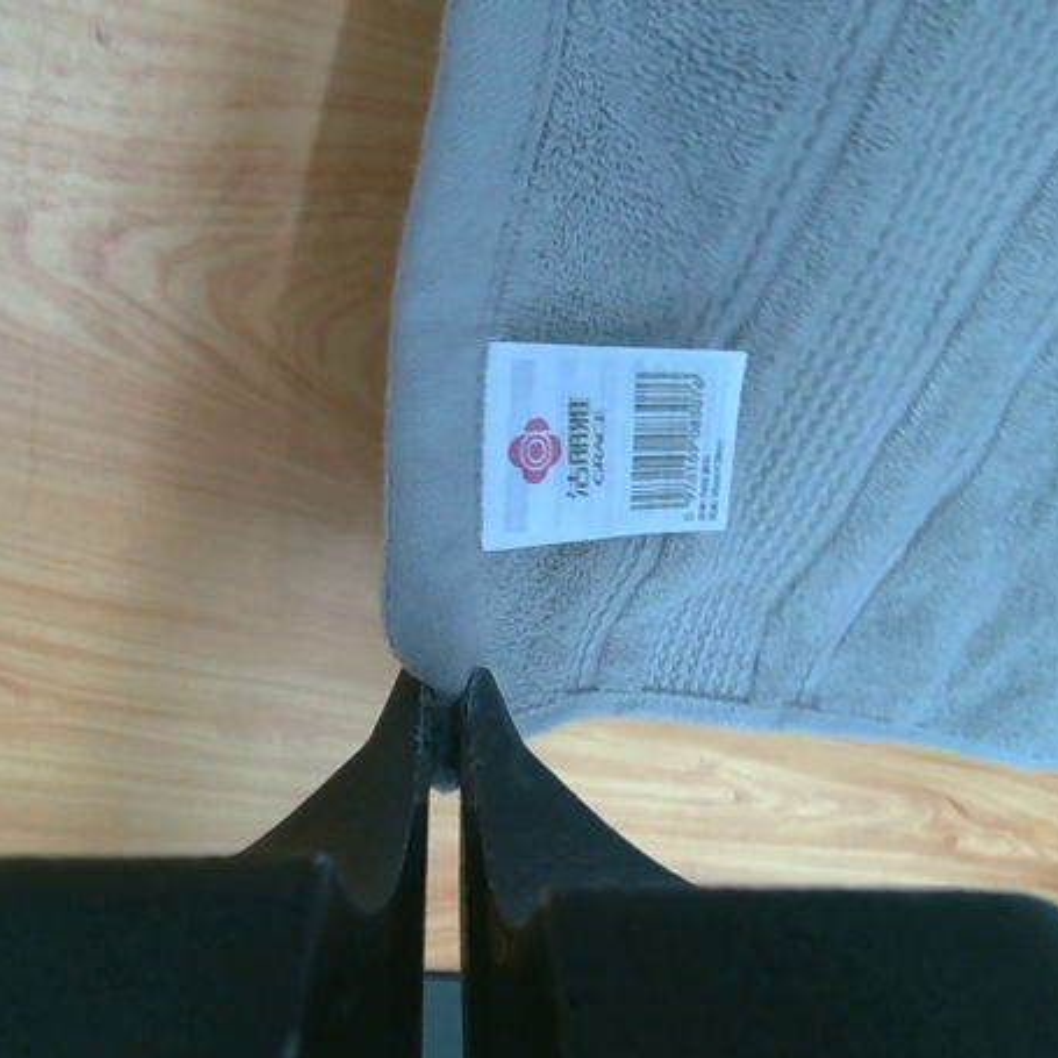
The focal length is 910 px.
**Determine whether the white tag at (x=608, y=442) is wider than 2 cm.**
Yes.

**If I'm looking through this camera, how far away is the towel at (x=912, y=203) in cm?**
15.0 cm.

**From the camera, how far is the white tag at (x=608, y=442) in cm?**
15.9 cm.

